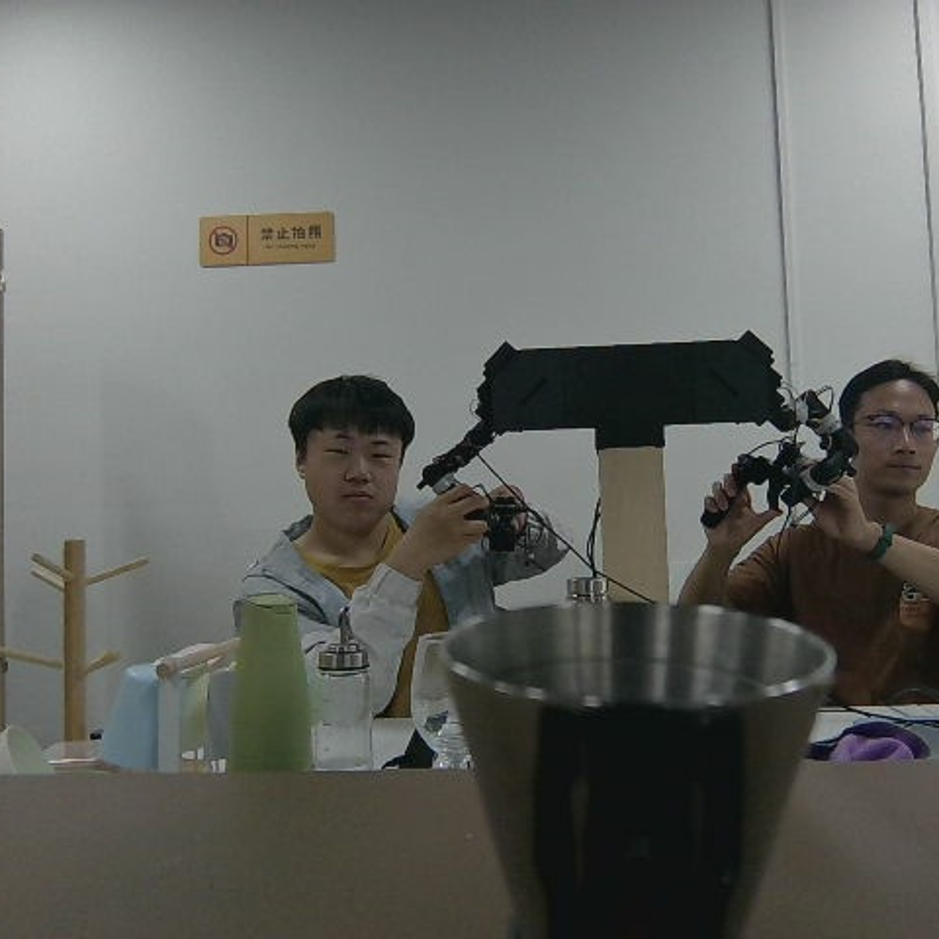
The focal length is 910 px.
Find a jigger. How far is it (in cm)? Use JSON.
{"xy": [640, 732], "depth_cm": 22.1}
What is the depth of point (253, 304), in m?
2.717
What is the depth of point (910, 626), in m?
1.615
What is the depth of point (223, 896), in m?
0.473
